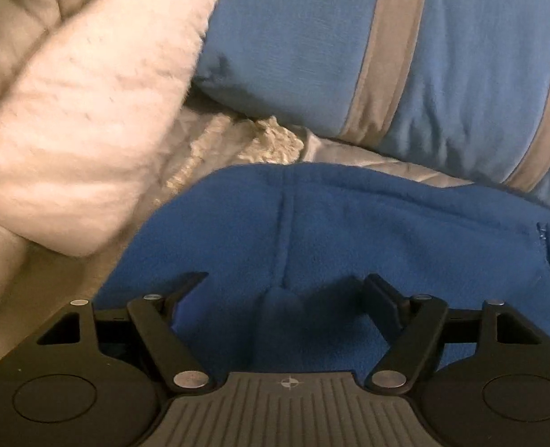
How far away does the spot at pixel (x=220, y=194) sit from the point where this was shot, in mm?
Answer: 183
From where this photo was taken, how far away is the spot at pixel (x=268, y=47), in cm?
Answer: 27.4
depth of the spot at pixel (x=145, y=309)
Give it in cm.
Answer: 9.1
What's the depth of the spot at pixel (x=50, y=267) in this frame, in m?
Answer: 0.204
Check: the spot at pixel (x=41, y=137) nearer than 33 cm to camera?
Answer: Yes
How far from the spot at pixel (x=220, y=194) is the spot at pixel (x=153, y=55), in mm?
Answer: 114
